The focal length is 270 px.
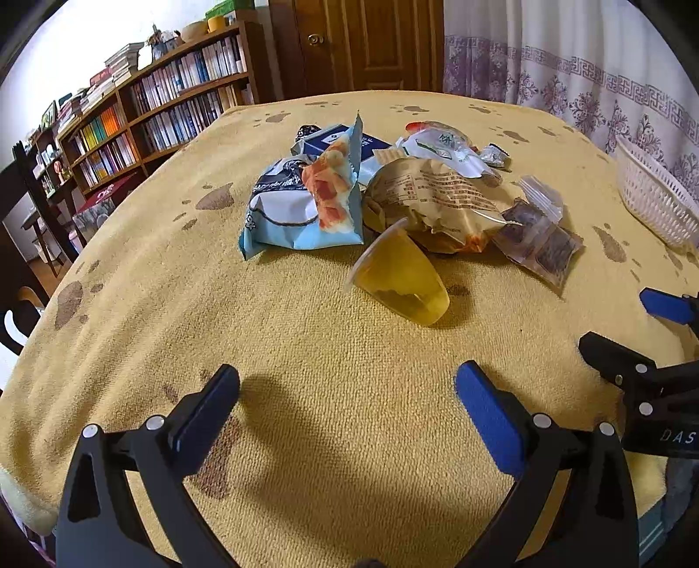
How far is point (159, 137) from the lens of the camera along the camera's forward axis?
1059mm

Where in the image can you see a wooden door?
[363,44]

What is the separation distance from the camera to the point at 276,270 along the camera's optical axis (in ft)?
0.513

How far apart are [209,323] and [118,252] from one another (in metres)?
0.134

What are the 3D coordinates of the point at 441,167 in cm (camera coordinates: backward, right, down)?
(-13.5, 5.4, -6.9)

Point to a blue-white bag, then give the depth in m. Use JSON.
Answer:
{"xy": [288, 210], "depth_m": 0.139}

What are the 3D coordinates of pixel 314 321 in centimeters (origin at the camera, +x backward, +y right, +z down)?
(-13.3, -1.6, 1.7)

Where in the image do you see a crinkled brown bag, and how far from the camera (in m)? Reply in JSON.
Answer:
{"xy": [433, 197], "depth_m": 0.131}

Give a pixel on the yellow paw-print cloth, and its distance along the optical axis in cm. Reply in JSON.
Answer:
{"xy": [306, 350], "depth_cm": 12.4}

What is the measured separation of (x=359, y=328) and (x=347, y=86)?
1391mm

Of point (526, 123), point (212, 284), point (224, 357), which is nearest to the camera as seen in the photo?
point (224, 357)

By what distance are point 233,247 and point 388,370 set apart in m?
0.126

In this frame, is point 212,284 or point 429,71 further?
point 429,71

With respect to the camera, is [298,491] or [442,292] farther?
[442,292]

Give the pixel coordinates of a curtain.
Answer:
(568, 66)

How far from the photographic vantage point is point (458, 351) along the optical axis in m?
0.118

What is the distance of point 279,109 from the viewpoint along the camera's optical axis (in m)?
0.378

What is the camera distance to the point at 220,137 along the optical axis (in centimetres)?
31.6

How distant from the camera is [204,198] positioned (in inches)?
8.13

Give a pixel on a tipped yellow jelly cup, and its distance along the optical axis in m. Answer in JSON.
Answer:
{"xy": [402, 280], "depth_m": 0.121}

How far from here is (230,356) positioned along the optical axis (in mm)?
122

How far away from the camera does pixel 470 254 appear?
154 mm

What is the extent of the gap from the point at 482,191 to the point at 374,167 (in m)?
0.095
